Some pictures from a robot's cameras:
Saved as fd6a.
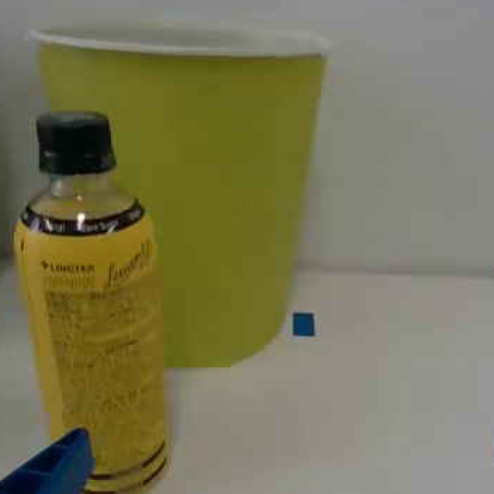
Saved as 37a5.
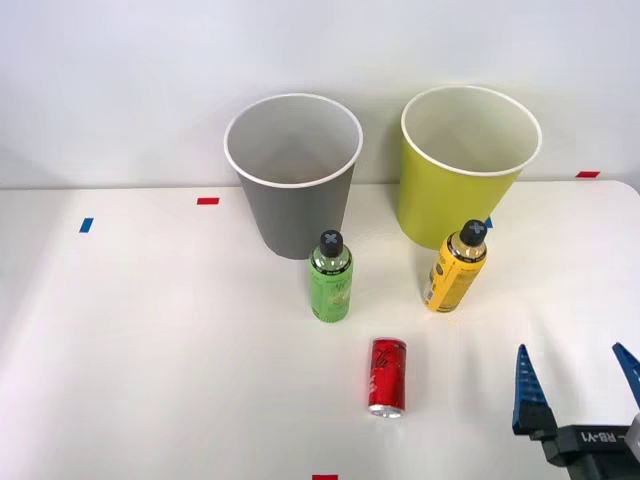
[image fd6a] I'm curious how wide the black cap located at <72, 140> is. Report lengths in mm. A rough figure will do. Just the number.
29

